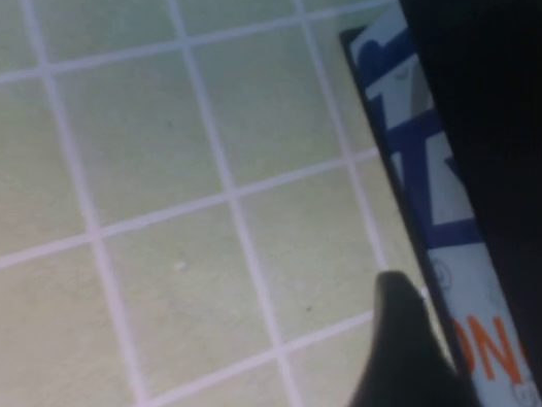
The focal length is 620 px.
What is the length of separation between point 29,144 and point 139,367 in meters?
0.069

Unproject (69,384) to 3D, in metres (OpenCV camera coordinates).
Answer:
(-0.053, 0.048, 0.168)

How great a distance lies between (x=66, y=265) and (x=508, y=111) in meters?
0.131

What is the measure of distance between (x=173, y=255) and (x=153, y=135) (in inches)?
1.44

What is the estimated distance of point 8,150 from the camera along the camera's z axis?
0.579ft

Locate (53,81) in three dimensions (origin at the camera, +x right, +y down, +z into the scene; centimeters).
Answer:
(-6.3, -3.5, 18.4)

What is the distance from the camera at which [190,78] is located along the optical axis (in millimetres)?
197

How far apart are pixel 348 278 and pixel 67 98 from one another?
0.100 m

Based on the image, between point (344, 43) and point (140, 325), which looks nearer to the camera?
point (140, 325)

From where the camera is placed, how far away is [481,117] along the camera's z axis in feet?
0.577

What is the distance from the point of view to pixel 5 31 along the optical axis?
18.3 cm

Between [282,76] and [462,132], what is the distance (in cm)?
6.3

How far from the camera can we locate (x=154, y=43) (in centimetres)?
19.5

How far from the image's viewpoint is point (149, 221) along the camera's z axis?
0.183m

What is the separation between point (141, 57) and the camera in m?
0.193

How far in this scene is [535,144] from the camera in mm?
178

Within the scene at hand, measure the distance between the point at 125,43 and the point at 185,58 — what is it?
19mm

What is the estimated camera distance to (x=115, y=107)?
187 mm

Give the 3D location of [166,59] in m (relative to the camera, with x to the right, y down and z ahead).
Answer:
(-0.032, -0.045, 0.196)

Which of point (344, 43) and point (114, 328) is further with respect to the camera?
point (344, 43)
